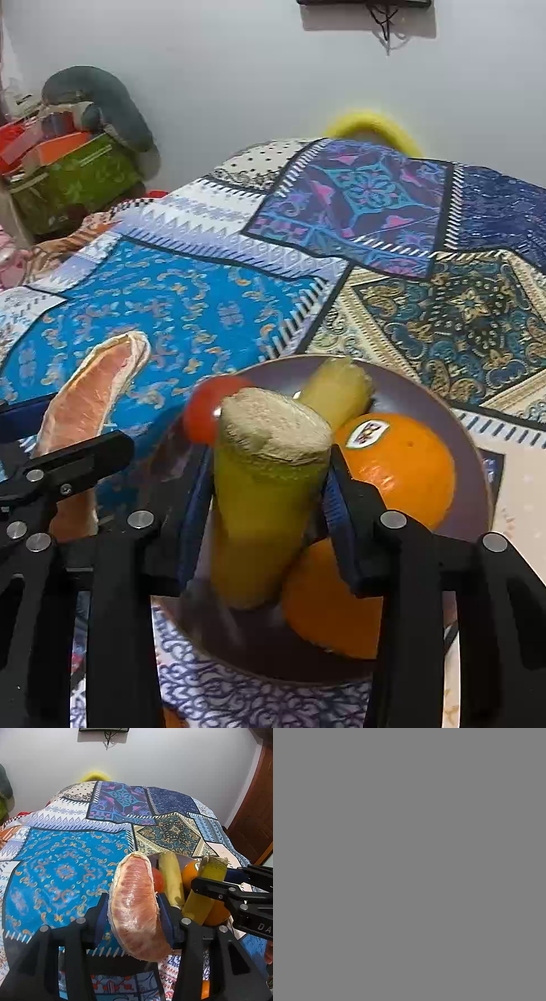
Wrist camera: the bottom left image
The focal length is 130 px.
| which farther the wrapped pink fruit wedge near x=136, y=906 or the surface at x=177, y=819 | the surface at x=177, y=819 |
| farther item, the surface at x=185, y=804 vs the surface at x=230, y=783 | the surface at x=230, y=783 |
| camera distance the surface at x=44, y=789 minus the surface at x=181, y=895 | 64.7cm |
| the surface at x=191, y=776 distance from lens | 107.6cm |
